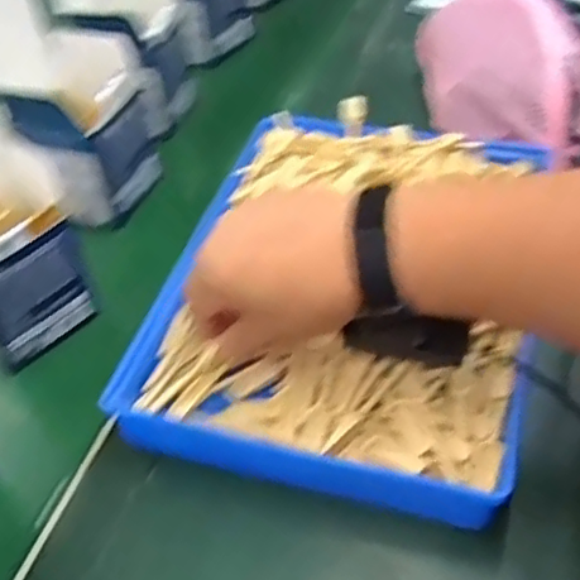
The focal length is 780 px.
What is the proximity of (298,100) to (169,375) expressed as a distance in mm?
425

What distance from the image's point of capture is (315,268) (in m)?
0.385

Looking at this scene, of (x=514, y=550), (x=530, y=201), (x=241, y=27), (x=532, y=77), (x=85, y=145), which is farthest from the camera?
(x=241, y=27)

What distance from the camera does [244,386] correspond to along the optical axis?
0.490 m

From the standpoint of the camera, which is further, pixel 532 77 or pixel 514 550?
pixel 532 77

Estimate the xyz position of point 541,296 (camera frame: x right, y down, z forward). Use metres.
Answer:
(0.121, 0.003, 0.380)

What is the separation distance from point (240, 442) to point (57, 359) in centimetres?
18.1

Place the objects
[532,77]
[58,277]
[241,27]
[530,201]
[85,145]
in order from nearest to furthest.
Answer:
[530,201] → [58,277] → [85,145] → [532,77] → [241,27]

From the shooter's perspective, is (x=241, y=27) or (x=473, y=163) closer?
(x=473, y=163)

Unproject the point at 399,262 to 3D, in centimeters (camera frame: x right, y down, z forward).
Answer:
(5.4, -1.3, 38.8)

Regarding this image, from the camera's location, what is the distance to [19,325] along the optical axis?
511 mm

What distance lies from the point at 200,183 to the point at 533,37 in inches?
13.93

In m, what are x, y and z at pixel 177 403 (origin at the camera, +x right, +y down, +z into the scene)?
(-0.071, 0.072, 0.487)

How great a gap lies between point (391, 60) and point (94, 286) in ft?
1.447

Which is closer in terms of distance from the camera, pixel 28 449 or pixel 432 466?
pixel 432 466

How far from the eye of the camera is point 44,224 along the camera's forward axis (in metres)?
0.493

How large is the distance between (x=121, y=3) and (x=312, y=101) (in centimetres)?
21.4

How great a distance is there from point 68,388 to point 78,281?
0.252 feet

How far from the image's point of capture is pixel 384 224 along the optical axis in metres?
0.390

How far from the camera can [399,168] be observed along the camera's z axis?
22.63 inches

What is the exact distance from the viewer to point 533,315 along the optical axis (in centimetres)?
38.6

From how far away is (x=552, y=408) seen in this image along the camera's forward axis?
1.397 feet

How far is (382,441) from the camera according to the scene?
43.7 centimetres
